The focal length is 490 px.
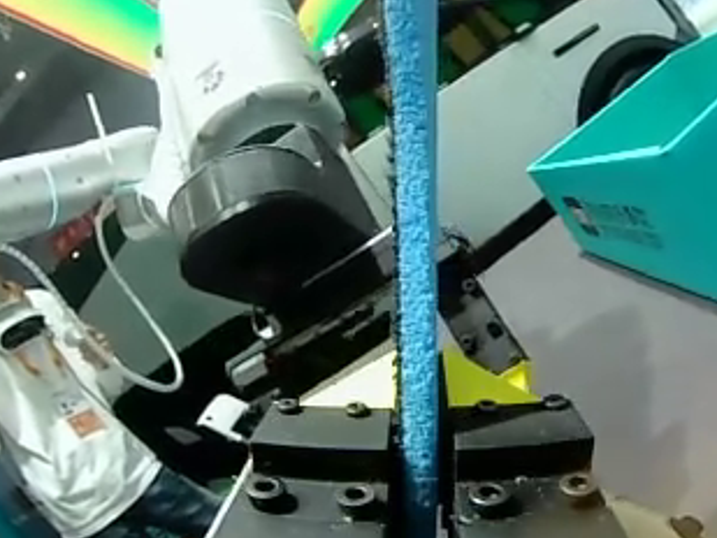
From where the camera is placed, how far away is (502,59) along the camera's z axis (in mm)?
2358

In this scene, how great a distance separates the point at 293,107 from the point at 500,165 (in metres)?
2.401

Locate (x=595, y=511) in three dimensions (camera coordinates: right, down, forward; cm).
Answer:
(3.6, 4.1, 6.6)

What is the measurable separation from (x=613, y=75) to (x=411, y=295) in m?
2.823

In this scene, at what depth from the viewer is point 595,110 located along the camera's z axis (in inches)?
92.85

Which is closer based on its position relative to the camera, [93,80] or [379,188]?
[379,188]

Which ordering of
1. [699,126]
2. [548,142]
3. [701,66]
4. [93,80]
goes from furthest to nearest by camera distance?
[93,80]
[548,142]
[701,66]
[699,126]

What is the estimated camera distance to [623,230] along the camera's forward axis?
41.1cm

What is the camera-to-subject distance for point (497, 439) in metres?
0.079

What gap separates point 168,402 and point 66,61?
16.970ft

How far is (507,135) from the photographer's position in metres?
2.433

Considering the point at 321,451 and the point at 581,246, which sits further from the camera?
the point at 581,246

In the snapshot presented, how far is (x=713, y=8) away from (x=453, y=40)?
4415 mm

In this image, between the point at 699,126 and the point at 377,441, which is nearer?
the point at 377,441

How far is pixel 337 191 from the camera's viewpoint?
21.1 cm

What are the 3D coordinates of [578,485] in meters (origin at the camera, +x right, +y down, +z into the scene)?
(0.035, 0.038, 0.071)

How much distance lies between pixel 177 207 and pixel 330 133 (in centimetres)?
10.9

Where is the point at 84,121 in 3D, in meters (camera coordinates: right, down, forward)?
(-3.926, -1.857, 5.958)

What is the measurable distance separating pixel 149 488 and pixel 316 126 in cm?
118.9

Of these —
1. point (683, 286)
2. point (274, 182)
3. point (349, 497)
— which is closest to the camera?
point (349, 497)

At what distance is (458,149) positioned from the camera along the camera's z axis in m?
2.468

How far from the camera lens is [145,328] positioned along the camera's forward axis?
2.702 m

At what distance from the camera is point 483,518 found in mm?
70
